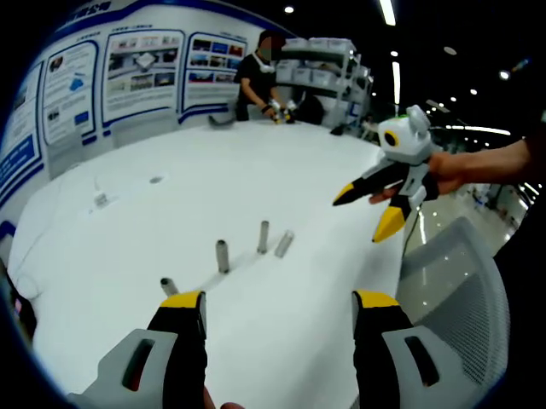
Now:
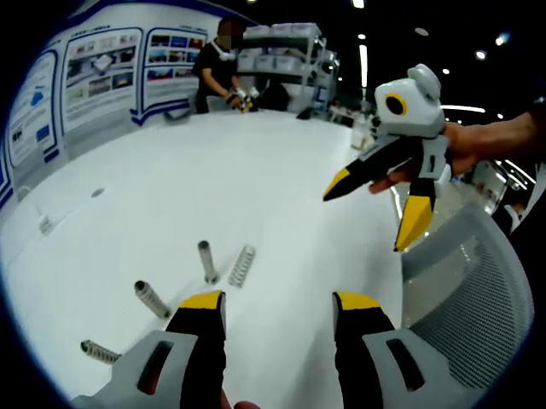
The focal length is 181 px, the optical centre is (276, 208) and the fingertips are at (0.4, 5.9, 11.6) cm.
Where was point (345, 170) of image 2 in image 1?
[350, 185]
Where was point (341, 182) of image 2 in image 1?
[347, 193]
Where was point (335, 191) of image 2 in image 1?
[342, 199]
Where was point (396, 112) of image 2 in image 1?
[391, 144]
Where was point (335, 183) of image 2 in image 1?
[342, 194]
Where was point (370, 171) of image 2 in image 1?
[370, 187]
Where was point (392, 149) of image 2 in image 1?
[387, 171]
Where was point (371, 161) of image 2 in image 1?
[371, 179]
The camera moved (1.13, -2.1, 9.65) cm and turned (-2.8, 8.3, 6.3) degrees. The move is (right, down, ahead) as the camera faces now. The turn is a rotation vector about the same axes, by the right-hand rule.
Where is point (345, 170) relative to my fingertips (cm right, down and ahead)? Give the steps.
In image 1: (350, 185)
Lens distortion: too large to triangulate
Estimated depth ≈ 20.8 cm
Right of the camera ≈ 8.4 cm
Down from the camera ≈ -4.7 cm
Offset = (right, down, depth) - fingertips = (8.4, -4.7, 20.8) - (0.4, 5.9, 11.6) = (8.0, -10.6, 9.2) cm
Between the fingers? no
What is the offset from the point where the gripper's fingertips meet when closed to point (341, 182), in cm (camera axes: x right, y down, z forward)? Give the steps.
In image 1: (347, 193)
Lens distortion: too large to triangulate
Estimated depth ≈ 20.7 cm
Right of the camera ≈ 7.9 cm
Down from the camera ≈ -3.2 cm
Offset = (right, down, depth) - fingertips = (7.9, -3.2, 20.7) - (0.4, 5.9, 11.6) = (7.5, -9.1, 9.1) cm
Between the fingers? no
